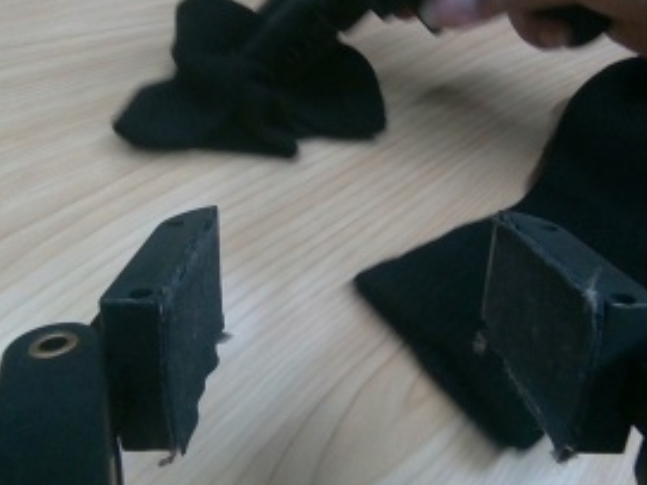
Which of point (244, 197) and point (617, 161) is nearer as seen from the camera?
point (244, 197)

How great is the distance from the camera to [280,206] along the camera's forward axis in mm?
188

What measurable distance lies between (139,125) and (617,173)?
0.209 meters

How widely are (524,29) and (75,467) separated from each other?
0.742ft

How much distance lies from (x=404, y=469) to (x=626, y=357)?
78 mm

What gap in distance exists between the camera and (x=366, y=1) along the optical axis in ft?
0.632

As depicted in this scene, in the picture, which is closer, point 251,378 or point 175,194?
point 251,378

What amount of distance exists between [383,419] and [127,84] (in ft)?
0.557

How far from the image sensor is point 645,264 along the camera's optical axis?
20.2cm

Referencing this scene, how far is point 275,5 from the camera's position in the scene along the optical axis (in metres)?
0.207

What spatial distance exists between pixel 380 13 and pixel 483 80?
113 millimetres

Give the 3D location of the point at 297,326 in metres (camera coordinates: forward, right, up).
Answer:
(0.157, -0.008, -0.025)

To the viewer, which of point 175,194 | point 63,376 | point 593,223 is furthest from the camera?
point 593,223

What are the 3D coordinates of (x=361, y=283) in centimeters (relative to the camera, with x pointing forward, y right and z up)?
(16.8, 1.2, -1.3)

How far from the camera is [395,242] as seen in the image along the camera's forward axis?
18.9cm

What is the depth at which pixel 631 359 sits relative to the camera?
0.073 meters

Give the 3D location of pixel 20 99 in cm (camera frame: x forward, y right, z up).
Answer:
(19.6, -11.9, 5.6)

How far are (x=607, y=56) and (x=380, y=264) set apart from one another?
27.3 cm

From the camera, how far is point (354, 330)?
0.526ft

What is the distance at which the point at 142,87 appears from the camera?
0.209 meters

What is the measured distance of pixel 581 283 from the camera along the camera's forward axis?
77 mm

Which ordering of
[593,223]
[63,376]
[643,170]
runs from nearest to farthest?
[63,376], [593,223], [643,170]

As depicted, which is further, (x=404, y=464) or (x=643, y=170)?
(x=643, y=170)
